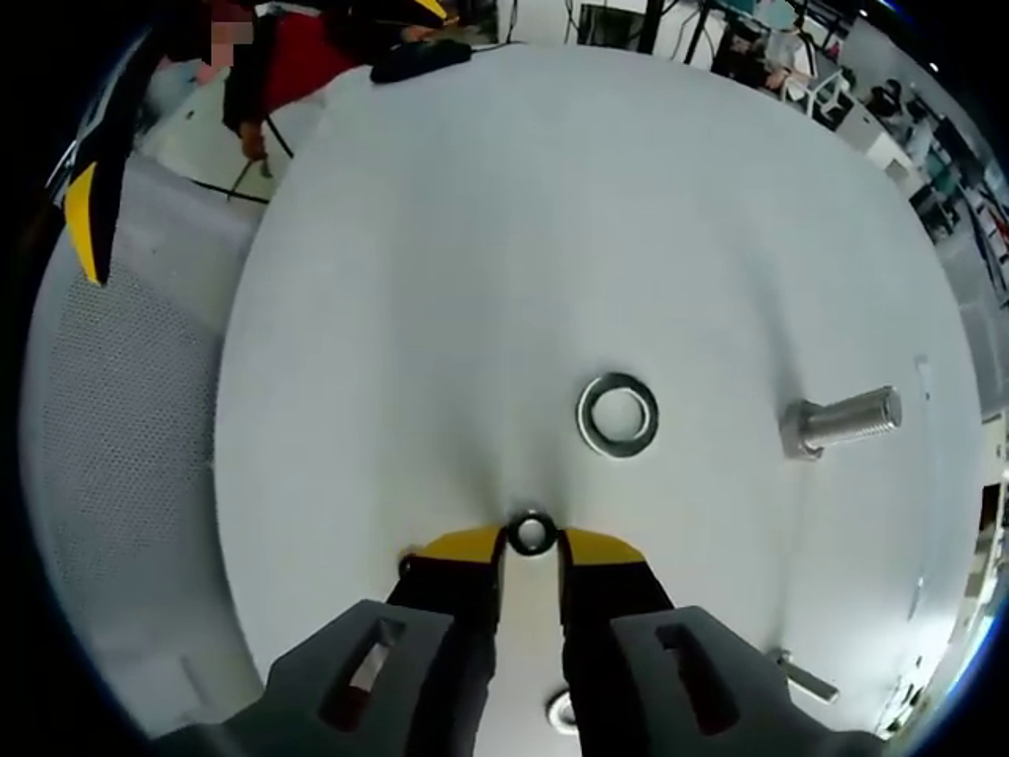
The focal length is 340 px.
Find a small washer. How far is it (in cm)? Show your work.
Position in the image: (610, 382)
Edge pixels: (617, 372), (617, 458)
Apparent size = 458 - 372 = 86 px
Actual size ≈ 3.4 cm
Distance from the camera = focal length × actual size / apparent size = 340 × 3.4 / 86 = 13.4 cm
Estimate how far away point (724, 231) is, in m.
0.155
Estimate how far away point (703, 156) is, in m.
0.176
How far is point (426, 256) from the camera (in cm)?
14.8
